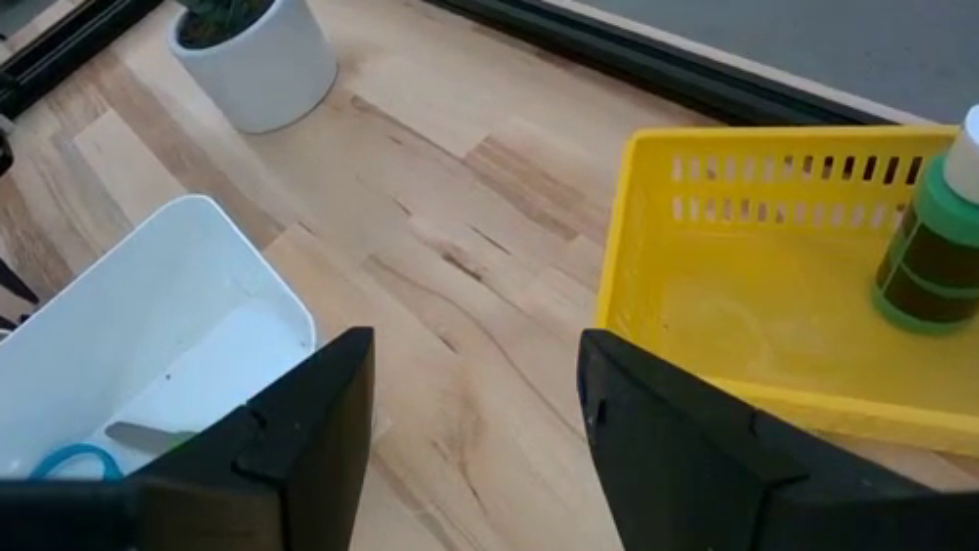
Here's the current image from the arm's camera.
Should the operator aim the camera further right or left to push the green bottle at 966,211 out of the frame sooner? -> Left.
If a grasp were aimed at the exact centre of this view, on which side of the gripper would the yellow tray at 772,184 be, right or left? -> Right.
